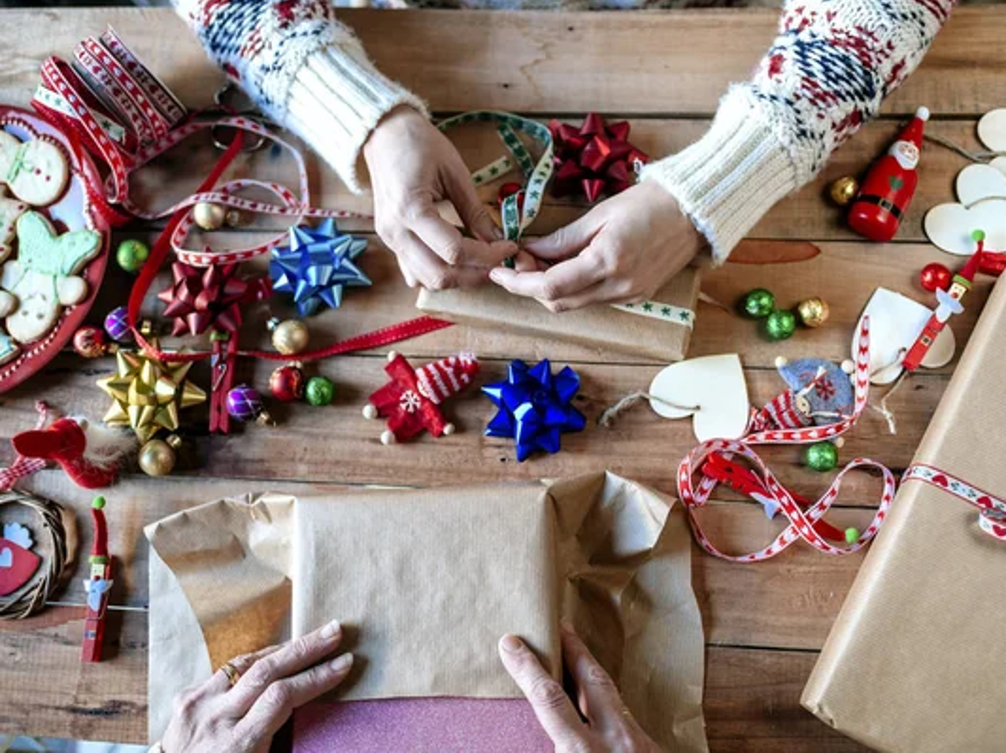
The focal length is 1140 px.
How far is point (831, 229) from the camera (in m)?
0.787
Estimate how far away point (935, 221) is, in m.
0.781
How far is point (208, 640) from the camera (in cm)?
70.9
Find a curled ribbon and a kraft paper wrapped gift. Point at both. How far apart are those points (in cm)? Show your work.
Curled ribbon: pixel (774, 489), depth ≈ 73.7 cm
Kraft paper wrapped gift: pixel (580, 321), depth ≈ 74.4 cm
Offset across the image ≈ 16.7 cm
Depth offset = 74.4 - 73.7 = 0.7 cm
Total distance = √(offset across the image² + depth offset²) = √(16.7² + 0.7²) = 16.7 cm
